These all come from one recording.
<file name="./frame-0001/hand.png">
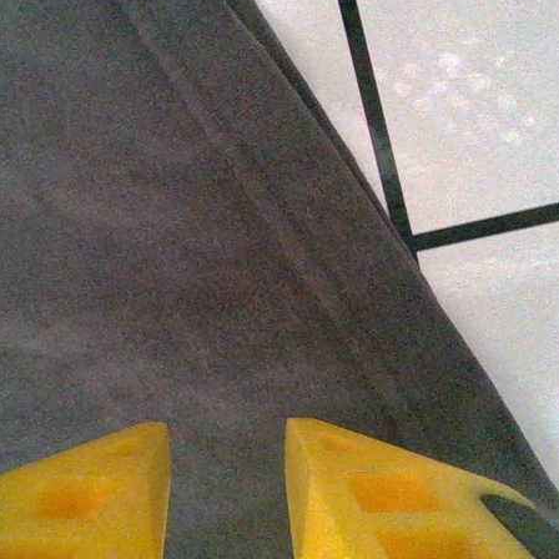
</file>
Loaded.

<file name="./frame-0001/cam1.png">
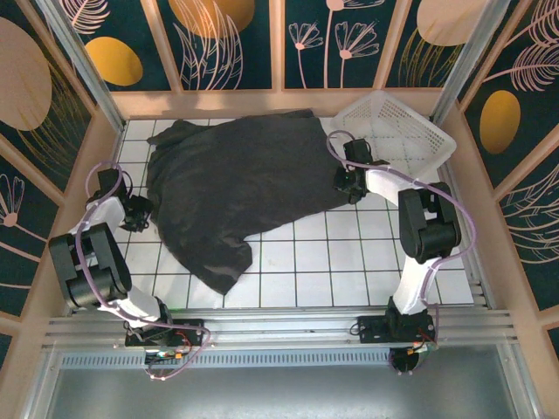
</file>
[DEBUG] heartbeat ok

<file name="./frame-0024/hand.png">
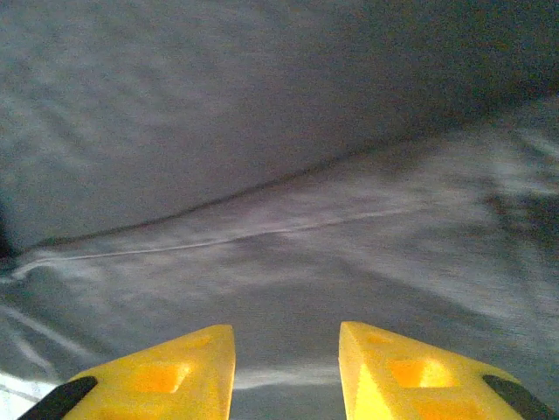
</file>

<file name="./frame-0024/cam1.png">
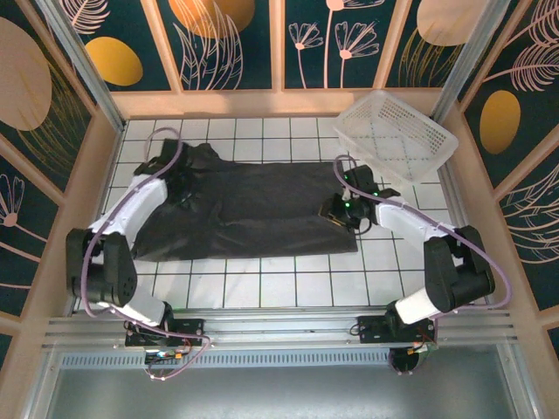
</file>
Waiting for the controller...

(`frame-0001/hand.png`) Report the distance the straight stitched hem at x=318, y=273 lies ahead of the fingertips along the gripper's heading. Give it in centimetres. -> 3.7 cm
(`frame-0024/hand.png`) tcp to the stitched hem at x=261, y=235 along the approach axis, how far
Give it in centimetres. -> 7.7 cm
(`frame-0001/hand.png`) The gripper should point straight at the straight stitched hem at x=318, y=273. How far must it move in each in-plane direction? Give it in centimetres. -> right 2.2 cm and up 1.8 cm
